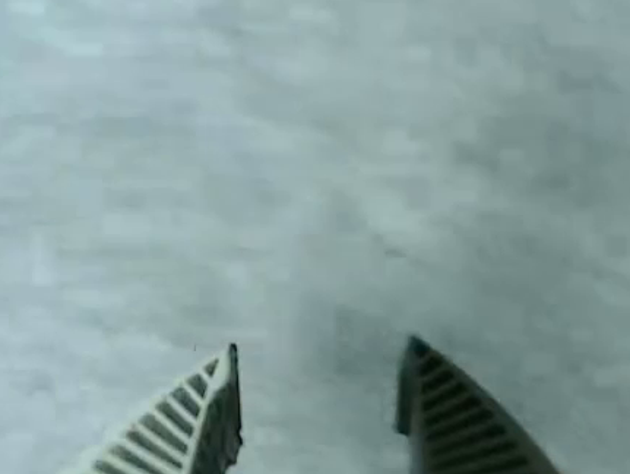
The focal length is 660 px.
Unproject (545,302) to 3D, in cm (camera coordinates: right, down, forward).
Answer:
(6.3, 1.8, 18.0)

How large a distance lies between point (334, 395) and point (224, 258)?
4.7 centimetres

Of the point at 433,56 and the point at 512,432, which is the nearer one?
the point at 512,432

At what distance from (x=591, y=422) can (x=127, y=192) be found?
0.140m

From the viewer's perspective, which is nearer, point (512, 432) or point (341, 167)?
point (512, 432)

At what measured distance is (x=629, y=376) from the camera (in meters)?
0.184

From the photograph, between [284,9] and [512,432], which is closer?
[512,432]

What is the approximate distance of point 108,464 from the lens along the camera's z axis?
9.2cm

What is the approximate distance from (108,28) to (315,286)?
8.3 centimetres

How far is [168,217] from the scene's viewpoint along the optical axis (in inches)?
6.67

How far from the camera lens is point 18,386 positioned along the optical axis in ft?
0.539

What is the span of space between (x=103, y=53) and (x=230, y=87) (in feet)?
0.106

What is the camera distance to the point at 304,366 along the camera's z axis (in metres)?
0.172

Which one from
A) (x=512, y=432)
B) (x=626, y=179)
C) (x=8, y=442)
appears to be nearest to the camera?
(x=512, y=432)

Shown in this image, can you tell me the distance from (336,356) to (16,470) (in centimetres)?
8.6

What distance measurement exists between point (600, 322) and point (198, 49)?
0.430ft

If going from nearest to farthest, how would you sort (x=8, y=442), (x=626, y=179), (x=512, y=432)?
(x=512, y=432) → (x=8, y=442) → (x=626, y=179)

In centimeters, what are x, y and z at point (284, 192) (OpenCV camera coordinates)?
(-0.8, -1.2, 17.2)

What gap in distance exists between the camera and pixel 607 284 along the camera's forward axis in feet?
0.605

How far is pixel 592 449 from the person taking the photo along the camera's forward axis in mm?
181

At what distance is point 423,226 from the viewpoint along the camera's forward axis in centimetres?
17.7

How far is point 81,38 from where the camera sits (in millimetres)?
169

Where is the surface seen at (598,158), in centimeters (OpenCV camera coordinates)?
(7.9, -2.2, 18.7)
